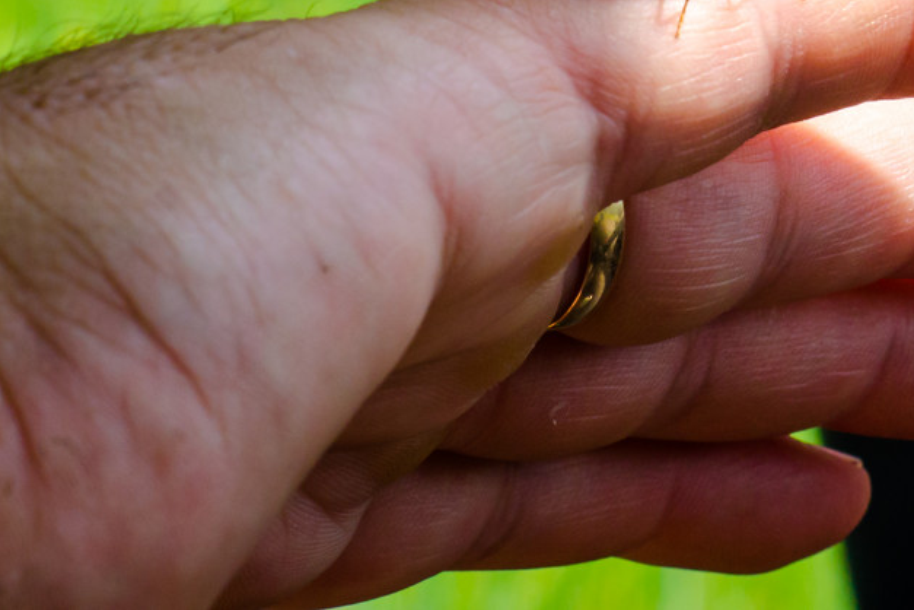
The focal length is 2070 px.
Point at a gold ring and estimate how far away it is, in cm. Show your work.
Pixel: (596, 266)
Edges: (570, 327), (620, 206)
Span in the image = √((620 − 570)² + (327 − 206)²) = 131 px
True span ≈ 1.5 cm
Depth = focal length × true span ÷ span in the image = 2070 × 1.5 ÷ 131 = 23.7 cm
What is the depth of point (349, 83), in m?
0.188
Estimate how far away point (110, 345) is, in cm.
17.4
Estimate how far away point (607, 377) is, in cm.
25.0
